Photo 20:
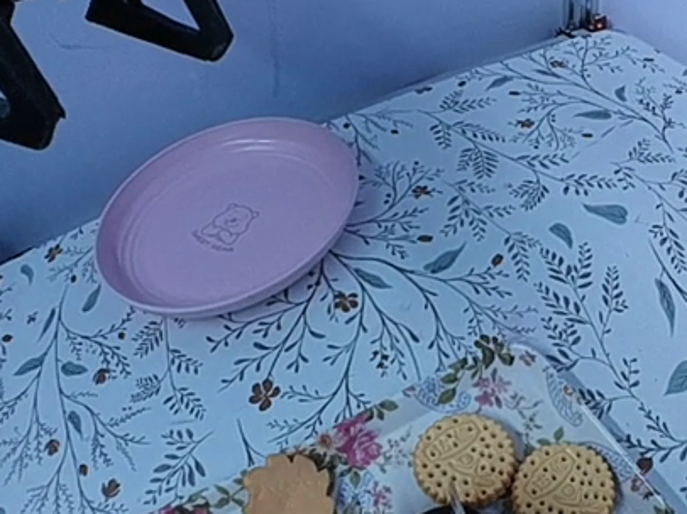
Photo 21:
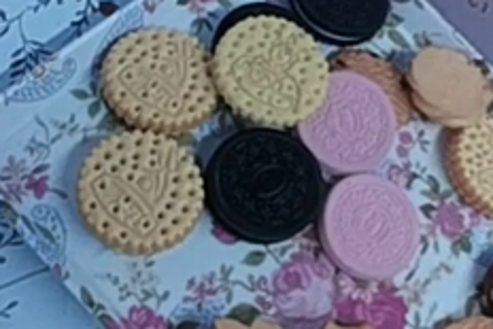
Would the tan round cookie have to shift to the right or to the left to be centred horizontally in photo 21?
right

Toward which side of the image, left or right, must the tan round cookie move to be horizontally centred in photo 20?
left

